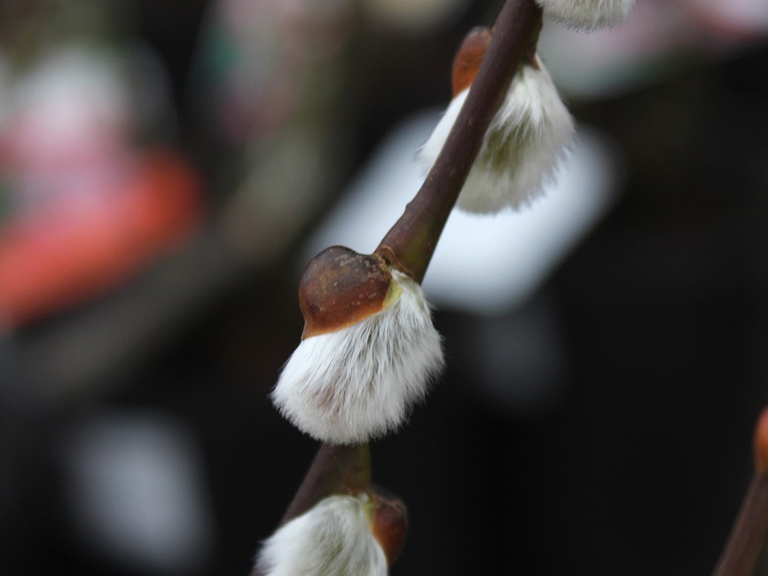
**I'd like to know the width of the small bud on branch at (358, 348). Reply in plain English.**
The width across the small bud on branch at (358, 348) works out to 1.0 centimeters.

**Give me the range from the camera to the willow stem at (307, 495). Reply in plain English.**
From where the picture was taken, the willow stem at (307, 495) is about 13.8 centimeters away.

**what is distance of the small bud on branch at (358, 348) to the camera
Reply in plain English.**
The distance between the lens and the small bud on branch at (358, 348) is 13.0 centimeters.

